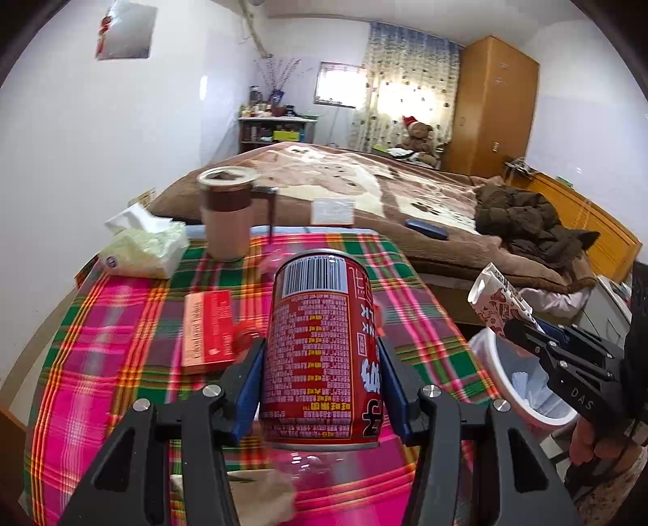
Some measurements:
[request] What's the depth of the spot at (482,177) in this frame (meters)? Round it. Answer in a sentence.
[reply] That's 1.6 m.
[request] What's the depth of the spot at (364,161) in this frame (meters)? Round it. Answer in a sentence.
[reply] That's 1.5 m.
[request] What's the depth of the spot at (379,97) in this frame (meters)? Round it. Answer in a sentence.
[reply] That's 2.0 m.
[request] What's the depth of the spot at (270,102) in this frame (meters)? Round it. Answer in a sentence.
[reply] That's 2.1 m.
